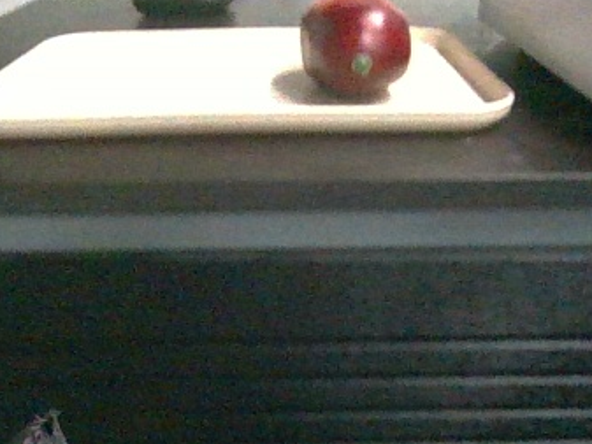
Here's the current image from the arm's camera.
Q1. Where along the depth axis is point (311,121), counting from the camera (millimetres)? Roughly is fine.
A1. Close to 371 mm.

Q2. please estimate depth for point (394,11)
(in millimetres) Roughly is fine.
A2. About 407 mm from the camera.

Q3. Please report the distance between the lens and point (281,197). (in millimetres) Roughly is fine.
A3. Estimated at 321 mm.

